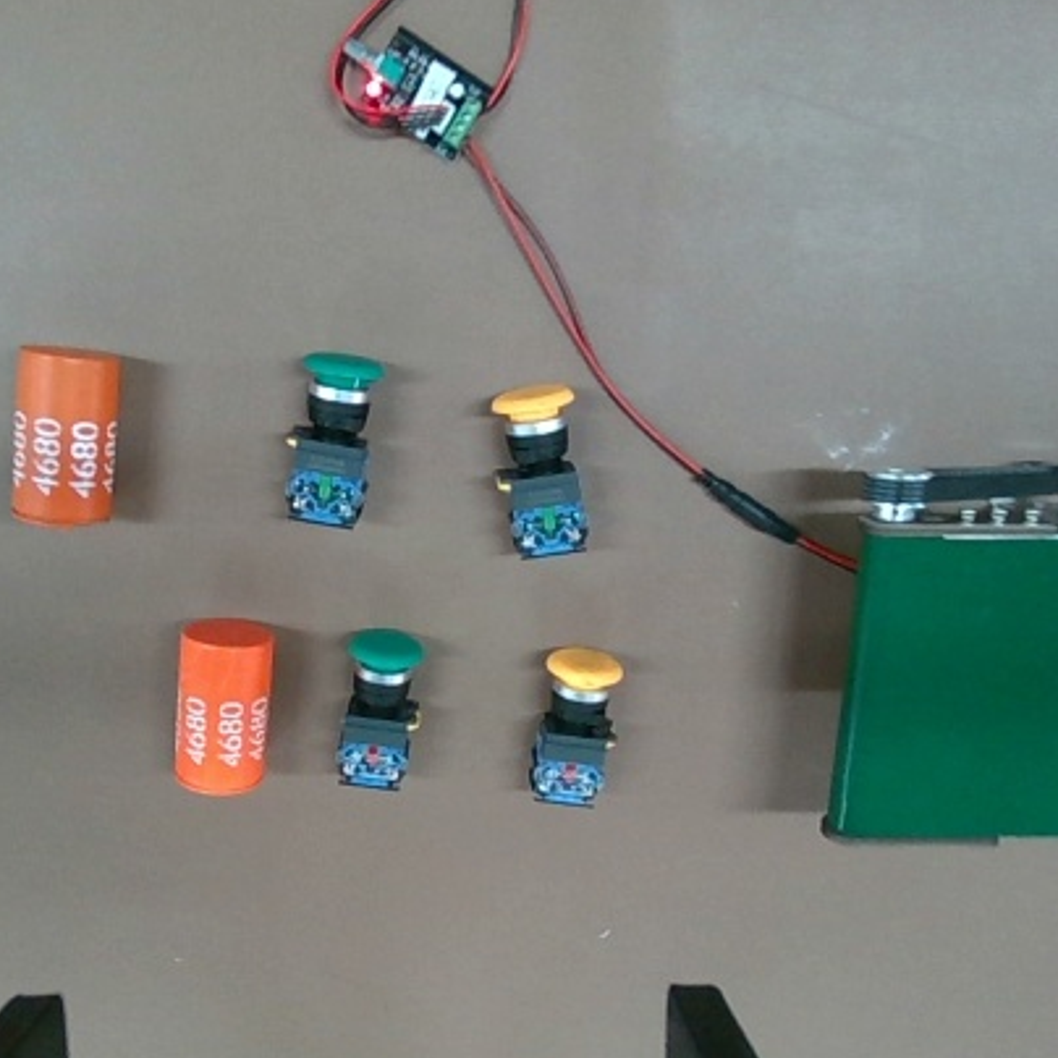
Is the measured width of the orange cylinder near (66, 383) above 6cm? Reply YES or NO.
NO
Left or right: which way does the green-capped button near (344, 370) travel to reach the orange cylinder in this shot?
left
Using the yellow button near (543, 401) as the anchor, say whether the green-capped button near (344, 370) is right or left of it in the image.
left
